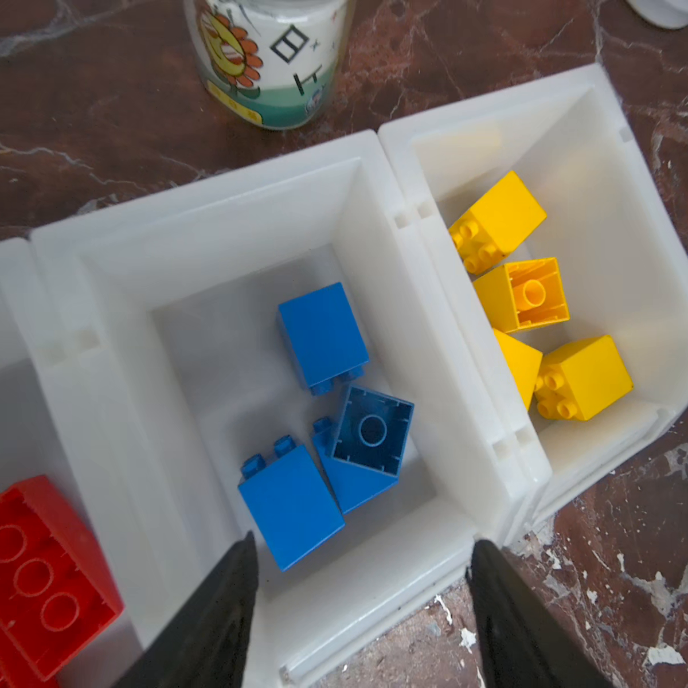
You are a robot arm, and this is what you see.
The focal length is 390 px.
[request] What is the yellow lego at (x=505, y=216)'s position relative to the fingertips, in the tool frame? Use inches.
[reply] right: 3.1, then up: 2.0, then forward: 6.1
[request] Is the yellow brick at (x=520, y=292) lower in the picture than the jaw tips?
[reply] no
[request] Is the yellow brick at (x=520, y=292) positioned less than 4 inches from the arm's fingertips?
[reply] no
